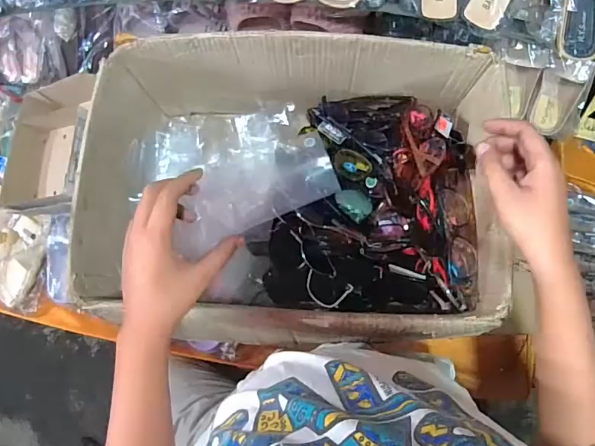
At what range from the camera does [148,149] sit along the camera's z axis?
0.711 meters

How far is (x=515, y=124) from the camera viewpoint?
421 millimetres

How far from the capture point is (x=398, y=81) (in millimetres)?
650

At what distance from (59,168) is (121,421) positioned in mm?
555

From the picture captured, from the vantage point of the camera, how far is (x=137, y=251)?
42.6cm

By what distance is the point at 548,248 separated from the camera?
0.382 metres

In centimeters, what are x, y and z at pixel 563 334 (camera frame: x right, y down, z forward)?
(24.3, 9.9, 37.2)

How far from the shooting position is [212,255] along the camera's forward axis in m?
0.458

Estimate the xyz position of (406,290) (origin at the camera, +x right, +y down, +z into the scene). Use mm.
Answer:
(155, 96, 655)

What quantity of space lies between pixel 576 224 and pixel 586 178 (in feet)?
0.351

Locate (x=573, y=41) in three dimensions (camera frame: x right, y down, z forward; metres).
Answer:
(0.354, -0.250, 0.509)

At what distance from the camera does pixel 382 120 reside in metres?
0.676

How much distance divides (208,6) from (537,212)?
62.0cm

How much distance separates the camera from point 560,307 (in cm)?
37.5

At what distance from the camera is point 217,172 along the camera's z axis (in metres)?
0.713
